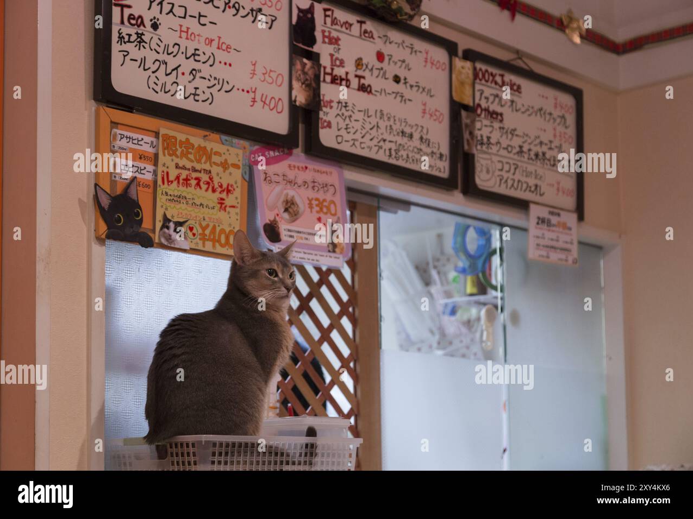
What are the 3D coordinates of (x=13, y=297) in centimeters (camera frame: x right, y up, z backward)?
(-66, -8, -172)

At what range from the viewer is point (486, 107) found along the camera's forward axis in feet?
9.19

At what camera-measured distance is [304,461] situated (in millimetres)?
1745

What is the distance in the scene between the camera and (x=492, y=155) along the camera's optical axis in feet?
9.19

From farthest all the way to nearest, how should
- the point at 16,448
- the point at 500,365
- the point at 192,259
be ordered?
1. the point at 500,365
2. the point at 192,259
3. the point at 16,448

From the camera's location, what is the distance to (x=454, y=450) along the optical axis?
8.90 feet

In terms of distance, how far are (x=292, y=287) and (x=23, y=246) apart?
570 mm

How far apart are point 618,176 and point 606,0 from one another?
0.69 metres

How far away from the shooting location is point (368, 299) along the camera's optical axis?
2.52 metres

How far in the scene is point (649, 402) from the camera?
3.15 metres

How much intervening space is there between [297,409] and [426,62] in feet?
3.67

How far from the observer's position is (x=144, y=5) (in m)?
1.91

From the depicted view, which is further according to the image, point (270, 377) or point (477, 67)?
point (477, 67)

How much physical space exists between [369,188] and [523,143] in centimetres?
73

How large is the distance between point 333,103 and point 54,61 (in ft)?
2.63

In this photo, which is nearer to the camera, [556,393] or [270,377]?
[270,377]

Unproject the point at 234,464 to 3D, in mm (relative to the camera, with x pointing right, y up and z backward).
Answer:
(-214, -392, -1650)

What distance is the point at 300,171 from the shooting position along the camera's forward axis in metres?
2.22

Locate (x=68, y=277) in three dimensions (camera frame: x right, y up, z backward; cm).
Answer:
(-55, -4, -172)

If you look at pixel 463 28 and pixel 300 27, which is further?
pixel 463 28

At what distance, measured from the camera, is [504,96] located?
2877 mm

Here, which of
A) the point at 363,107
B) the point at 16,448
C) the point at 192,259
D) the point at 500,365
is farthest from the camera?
the point at 500,365

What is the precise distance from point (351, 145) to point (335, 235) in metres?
0.26
